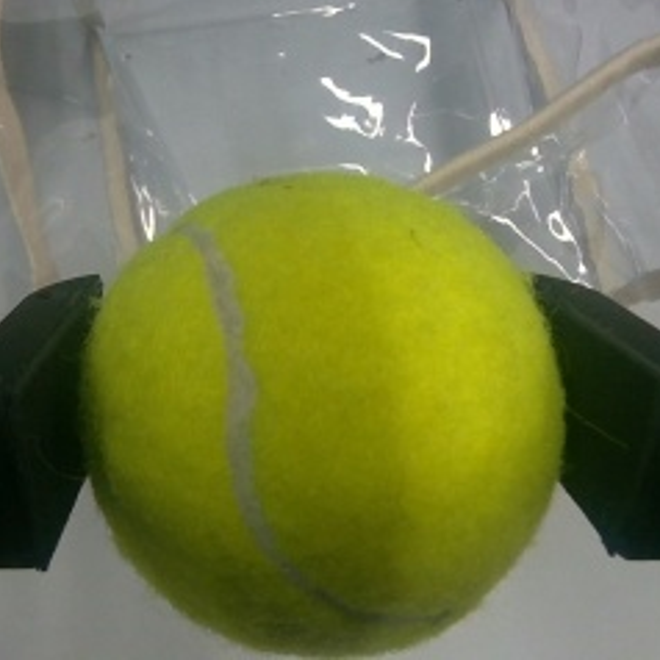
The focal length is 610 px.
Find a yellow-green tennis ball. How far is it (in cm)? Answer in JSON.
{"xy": [325, 403], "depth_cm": 6.8}
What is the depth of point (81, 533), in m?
0.290
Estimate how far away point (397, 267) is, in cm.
7.4
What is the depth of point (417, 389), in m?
0.069
